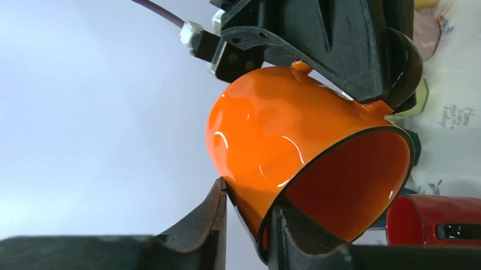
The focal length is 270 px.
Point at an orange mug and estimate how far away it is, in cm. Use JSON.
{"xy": [306, 146], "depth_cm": 10.8}
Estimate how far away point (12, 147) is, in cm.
58.6
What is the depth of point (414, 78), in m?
0.109
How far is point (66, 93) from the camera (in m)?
0.582
